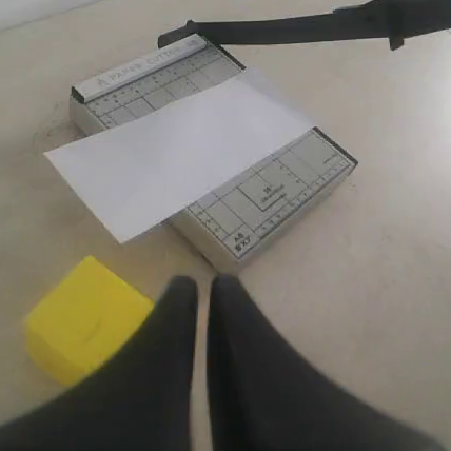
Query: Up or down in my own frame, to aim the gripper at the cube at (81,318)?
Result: down
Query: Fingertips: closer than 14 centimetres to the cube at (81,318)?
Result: no
